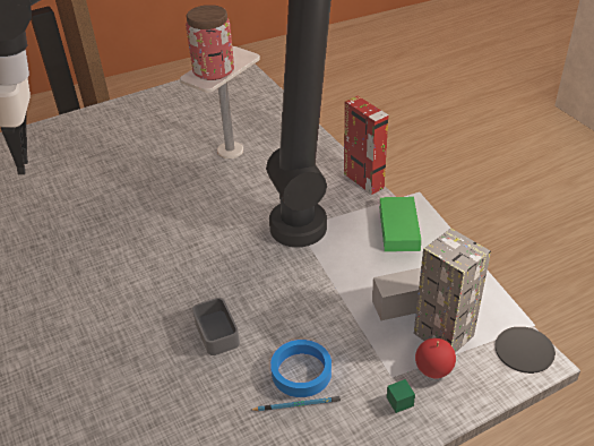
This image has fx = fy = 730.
measured depth of the jar at (209, 42):
1.39 metres.
measured depth of the cube at (401, 395):
1.09 metres.
measured depth of the tray at (216, 326):
1.24 metres.
